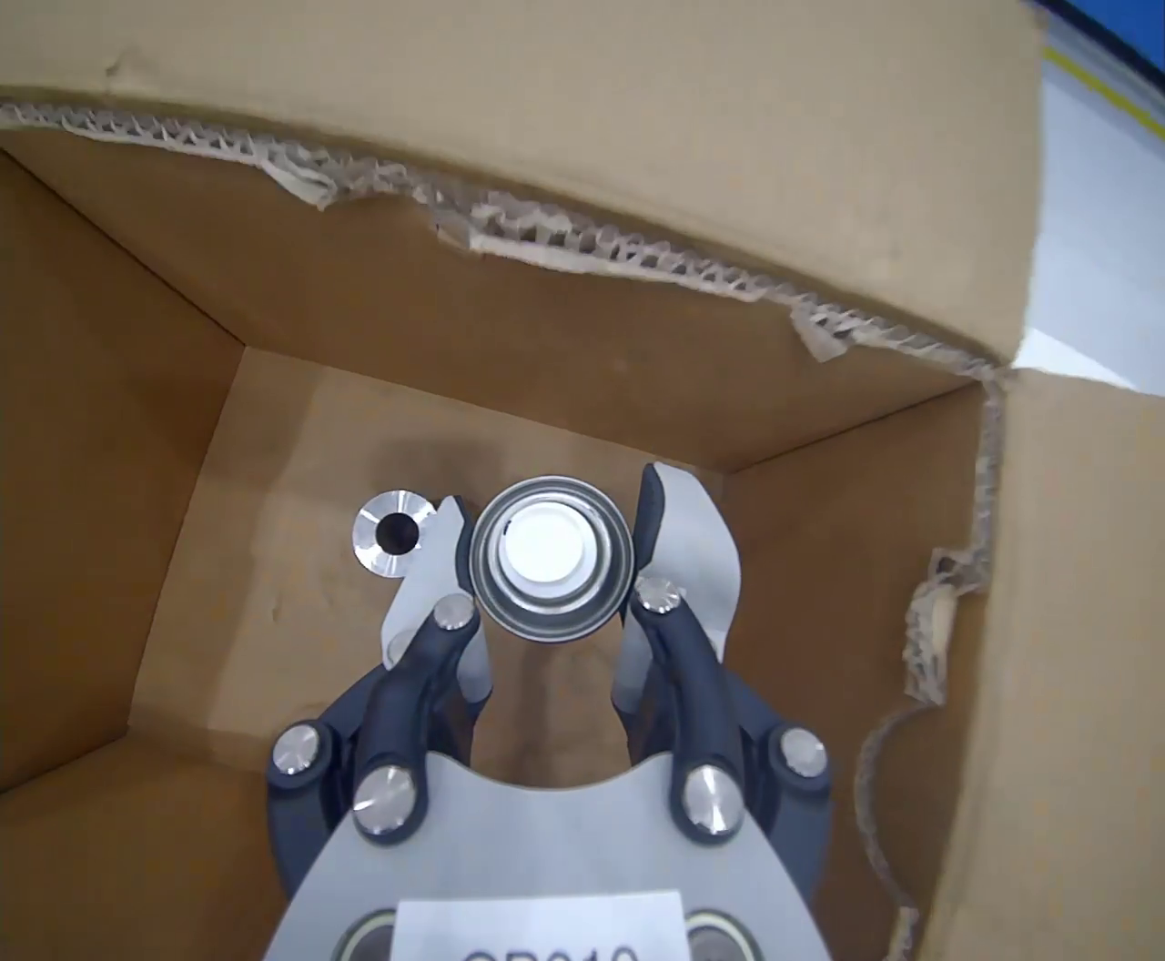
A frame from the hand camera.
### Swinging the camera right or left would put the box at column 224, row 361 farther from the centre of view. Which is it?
right

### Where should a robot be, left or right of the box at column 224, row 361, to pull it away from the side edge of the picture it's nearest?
right

